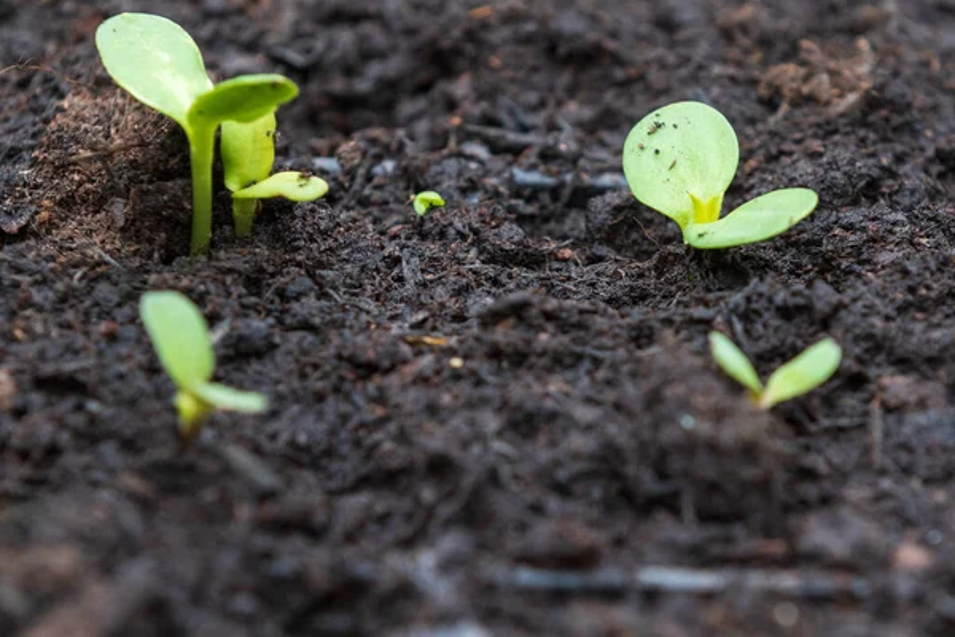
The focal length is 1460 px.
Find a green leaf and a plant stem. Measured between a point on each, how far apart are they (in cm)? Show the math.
Green leaf: pixel (755, 220), depth ≈ 26.1 cm
Plant stem: pixel (201, 187), depth ≈ 26.9 cm
Gap in the image plane ≈ 10.1 cm
Depth gap = 26.9 - 26.1 = 0.8 cm
Distance = √(gap in the image plane² + depth gap²) = √(10.1² + 0.8²) = 10.1 cm
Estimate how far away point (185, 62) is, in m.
0.264
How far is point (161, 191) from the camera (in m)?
0.281
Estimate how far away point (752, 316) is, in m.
0.261
